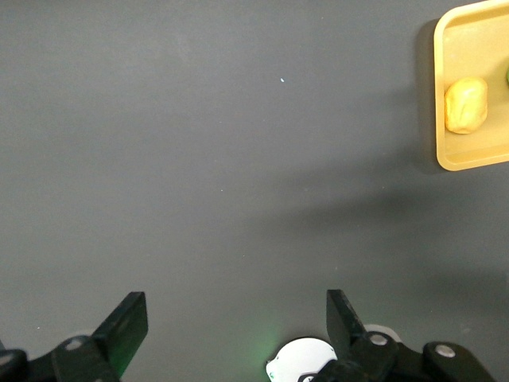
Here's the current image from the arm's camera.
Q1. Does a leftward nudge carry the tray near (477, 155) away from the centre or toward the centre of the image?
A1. Toward the centre.

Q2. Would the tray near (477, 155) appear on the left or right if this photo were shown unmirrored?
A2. Right.

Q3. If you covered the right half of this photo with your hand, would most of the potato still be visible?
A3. No.

